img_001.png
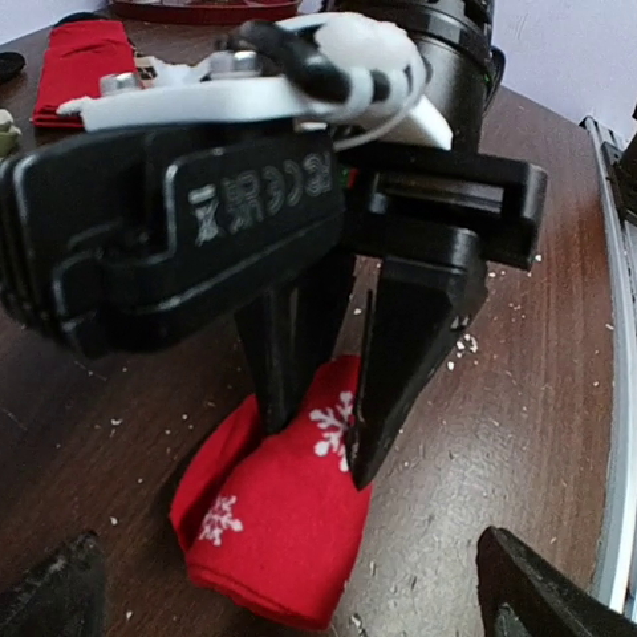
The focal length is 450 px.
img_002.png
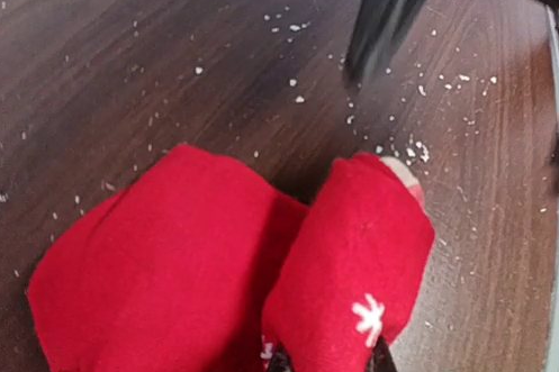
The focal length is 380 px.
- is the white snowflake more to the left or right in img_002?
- right
